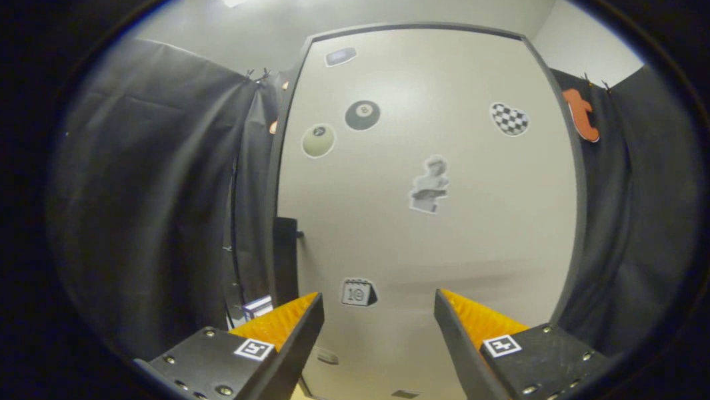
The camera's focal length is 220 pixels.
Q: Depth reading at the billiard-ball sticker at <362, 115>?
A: Around 9.9 inches
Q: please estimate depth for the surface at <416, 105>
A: Around 8.7 inches
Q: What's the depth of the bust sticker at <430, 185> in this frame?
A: Around 8.2 inches
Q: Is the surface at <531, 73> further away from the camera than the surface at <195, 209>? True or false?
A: False
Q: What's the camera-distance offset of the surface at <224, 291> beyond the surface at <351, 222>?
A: Around 21.5 inches
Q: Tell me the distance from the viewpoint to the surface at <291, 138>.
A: Around 11.8 inches
